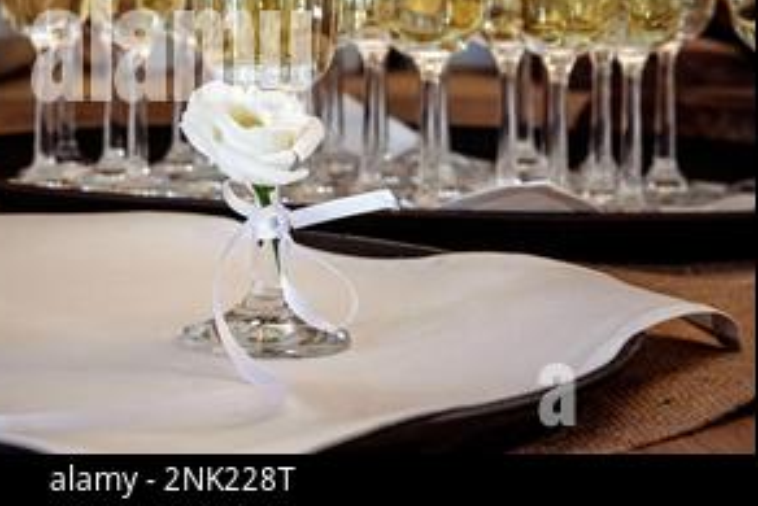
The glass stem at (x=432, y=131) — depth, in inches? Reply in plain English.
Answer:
Relative to the camera, the glass stem at (x=432, y=131) sits at a depth of 63 in.
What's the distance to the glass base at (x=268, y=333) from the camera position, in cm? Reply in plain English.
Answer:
The z-distance from the camera to the glass base at (x=268, y=333) is 116 cm.
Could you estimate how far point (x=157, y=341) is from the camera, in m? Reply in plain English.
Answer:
The distance from the camera to point (x=157, y=341) is 1.16 m.
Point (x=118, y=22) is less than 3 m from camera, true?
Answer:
yes
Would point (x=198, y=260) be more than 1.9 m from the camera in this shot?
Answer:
no
